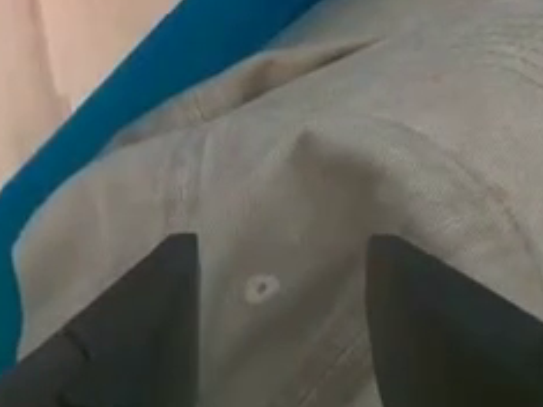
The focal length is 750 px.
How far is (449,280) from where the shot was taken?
91mm

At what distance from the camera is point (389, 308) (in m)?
0.097

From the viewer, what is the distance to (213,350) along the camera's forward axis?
16.5cm

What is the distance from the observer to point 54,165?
0.209 m

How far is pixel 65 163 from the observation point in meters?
0.212

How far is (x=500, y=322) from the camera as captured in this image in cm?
8.0

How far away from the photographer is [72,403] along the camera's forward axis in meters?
0.060
